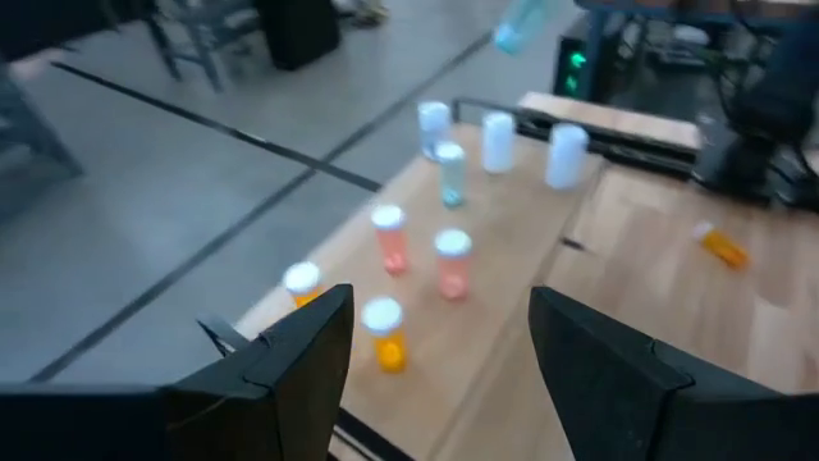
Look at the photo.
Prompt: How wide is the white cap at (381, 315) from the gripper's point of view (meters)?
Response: I'd say 0.027 metres.

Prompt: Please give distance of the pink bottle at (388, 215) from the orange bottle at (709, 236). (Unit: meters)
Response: 0.464 metres

